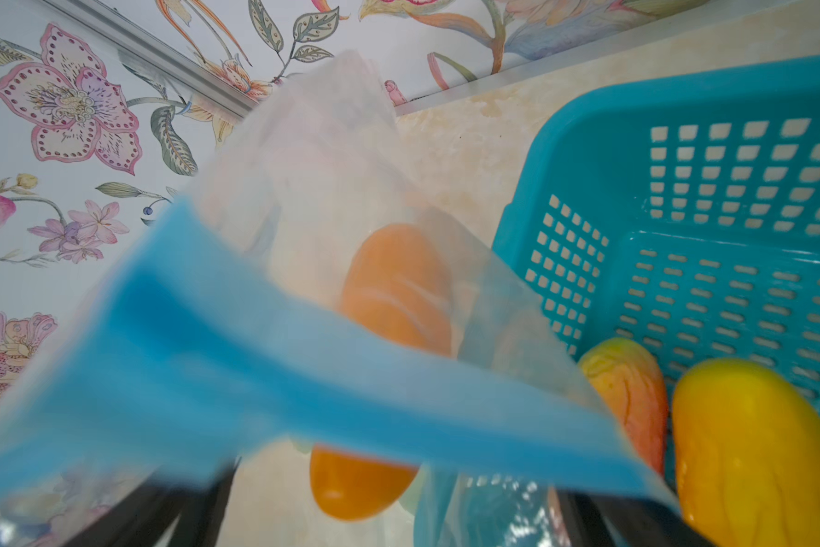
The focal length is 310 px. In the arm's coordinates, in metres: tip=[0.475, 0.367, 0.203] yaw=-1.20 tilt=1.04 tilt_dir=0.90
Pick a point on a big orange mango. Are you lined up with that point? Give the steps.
Big orange mango: pixel (760, 477)
Spot straight below the gripper: (559, 416)
Error right in the picture ≈ 0.086 m
Error up in the picture ≈ -0.015 m
Picture right, in the arm's axes = (cos(yaw), sin(yaw)) = (cos(-1.20), sin(-1.20)) = (0.362, -0.932)
Picture up, in the arm's axes = (-sin(yaw), cos(yaw)) = (0.932, 0.362)
Move = error right * picture right + error up * picture up = 0.086 * (0.362, -0.932) + (-0.015) * (0.932, 0.362) = (0.017, -0.086) m
New position = tip + move = (0.475, 0.367) + (0.017, -0.086) = (0.492, 0.281) m
Distance to move = sqrt(0.017^2 + (-0.086)^2) = 0.088 m
Lined up (within 0.02 m)? 0.088 >= 0.02, so no
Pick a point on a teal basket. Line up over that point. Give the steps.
Teal basket: pixel (671, 235)
Spot straight below the gripper: (559, 416)
Error right in the picture ≈ 0.087 m
Error up in the picture ≈ 0.105 m
Picture right, in the arm's axes = (cos(yaw), sin(yaw)) = (cos(-1.20), sin(-1.20)) = (0.362, -0.932)
Picture up, in the arm's axes = (-sin(yaw), cos(yaw)) = (0.932, 0.362)
Move = error right * picture right + error up * picture up = 0.087 * (0.362, -0.932) + 0.105 * (0.932, 0.362) = (0.129, -0.043) m
New position = tip + move = (0.475, 0.367) + (0.129, -0.043) = (0.604, 0.324) m
Distance to move = sqrt(0.129^2 + (-0.043)^2) = 0.136 m
Lined up before the move (within 0.02 m)? 0.136 >= 0.02, so no
